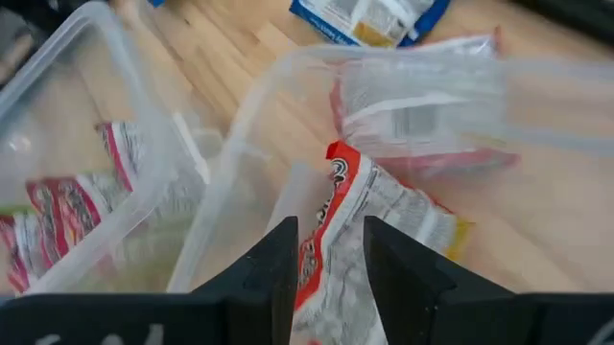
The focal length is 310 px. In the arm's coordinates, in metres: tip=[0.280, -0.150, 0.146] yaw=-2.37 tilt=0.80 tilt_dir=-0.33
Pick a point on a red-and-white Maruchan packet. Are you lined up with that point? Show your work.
Red-and-white Maruchan packet: at (329, 260)
Spot straight below the gripper: (402, 257)
Error right in the image: about -0.026 m
Error up in the image: about -0.007 m
Image right, in the arm's axes = (cos(yaw), sin(yaw)) = (cos(-2.37), sin(-2.37)) = (-0.717, -0.697)
Image up, in the arm's axes = (-sin(yaw), cos(yaw)) = (0.697, -0.717)
Move = error right * image right + error up * image up = -0.026 * (-0.717, -0.697) + (-0.007) * (0.697, -0.717) = (0.014, 0.023) m
Target = tip + move = (0.280, -0.150) + (0.014, 0.023) = (0.294, -0.127) m
Distance to move = sqrt(0.014^2 + 0.023^2) = 0.027 m
Lined up (within 0.02 m)? 0.027 >= 0.02, so no
